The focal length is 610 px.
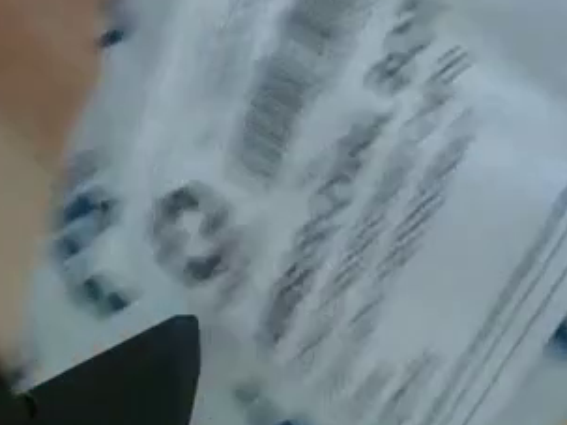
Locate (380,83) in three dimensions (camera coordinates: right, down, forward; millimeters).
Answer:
(14, -19, 88)

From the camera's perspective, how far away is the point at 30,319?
145 millimetres

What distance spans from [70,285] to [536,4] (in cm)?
10.5

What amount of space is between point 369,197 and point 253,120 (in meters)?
0.024

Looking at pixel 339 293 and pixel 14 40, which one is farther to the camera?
pixel 14 40

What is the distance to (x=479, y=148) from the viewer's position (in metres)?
0.083

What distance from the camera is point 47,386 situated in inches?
3.09

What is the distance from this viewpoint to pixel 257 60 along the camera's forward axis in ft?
0.326

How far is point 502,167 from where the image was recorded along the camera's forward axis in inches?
3.21

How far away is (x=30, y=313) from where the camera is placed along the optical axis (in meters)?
0.144

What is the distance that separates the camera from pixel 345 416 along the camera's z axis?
100 millimetres

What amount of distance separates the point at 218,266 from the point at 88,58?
3.57 inches

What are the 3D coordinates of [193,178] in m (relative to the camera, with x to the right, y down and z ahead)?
(-0.015, -0.006, 0.110)

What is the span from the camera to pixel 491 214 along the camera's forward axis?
0.273ft

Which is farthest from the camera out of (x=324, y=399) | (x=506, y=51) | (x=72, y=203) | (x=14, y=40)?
(x=14, y=40)

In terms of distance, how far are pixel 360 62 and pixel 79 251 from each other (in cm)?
7.2

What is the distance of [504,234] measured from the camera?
0.082 m

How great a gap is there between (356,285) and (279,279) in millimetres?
14

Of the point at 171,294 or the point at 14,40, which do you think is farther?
the point at 14,40

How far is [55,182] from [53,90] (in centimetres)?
2.7

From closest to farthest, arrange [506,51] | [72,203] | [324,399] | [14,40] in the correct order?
[506,51] < [324,399] < [72,203] < [14,40]

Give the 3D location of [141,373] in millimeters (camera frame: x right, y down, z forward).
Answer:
(-19, 22, 84)
